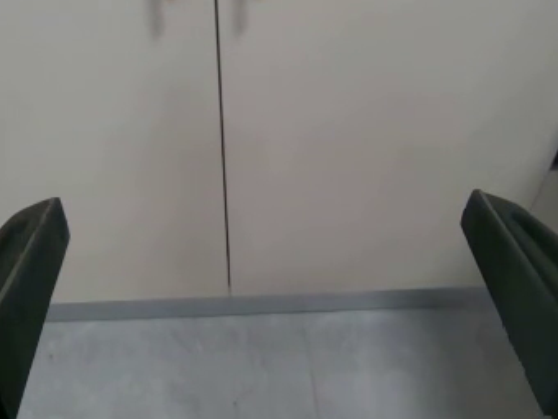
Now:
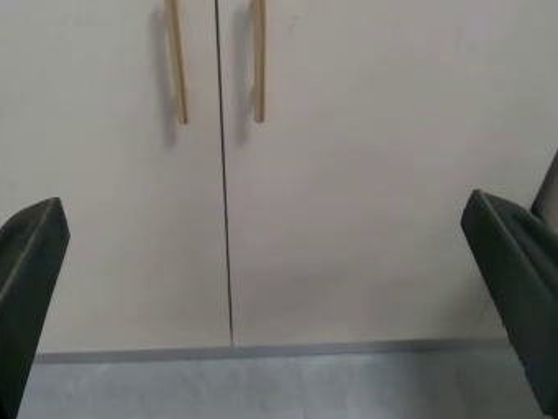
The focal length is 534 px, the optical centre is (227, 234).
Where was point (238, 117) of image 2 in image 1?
[236, 1]
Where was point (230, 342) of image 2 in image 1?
[228, 292]
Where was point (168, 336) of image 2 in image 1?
[158, 283]
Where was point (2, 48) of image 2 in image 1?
out of view
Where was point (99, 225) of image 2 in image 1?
[77, 141]
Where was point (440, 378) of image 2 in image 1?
[460, 336]
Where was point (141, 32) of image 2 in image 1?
out of view
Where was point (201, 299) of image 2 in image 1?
[194, 237]
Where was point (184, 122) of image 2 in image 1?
out of view
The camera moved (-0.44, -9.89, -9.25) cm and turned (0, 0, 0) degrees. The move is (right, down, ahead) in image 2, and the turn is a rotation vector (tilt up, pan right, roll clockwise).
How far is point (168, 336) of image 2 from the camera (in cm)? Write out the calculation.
Same point in image 1: (158, 283)
Lens distortion: small
With the camera's turn undone = (158, 283) rotated by (0, 0, 0) degrees = (158, 283)
Shift in y = 283 - 336 = -53 px
Pixels from centre = 283 - 234 = 49 px
Depth = (focal length * move down - pixels from centre * move ahead) / shift = (534 * (-9.89) - 49 * (-9.25)) / (-53) = (-5281.26 - (-453.25)) / (-53) = -4828.01 / (-53) = 91.1 cm
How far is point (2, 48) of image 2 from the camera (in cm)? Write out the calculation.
Same point in image 1: out of view, so can't triangulate
Depth by eye ~ 54.3 cm
